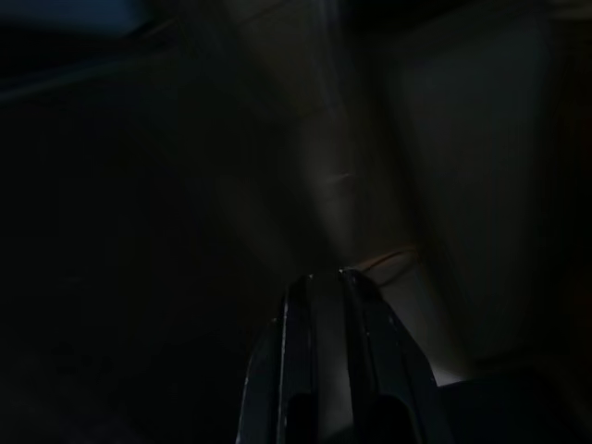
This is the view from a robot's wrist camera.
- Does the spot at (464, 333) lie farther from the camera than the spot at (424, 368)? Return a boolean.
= true
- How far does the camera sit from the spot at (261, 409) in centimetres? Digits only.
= 7.1
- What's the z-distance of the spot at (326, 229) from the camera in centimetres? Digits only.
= 83.2
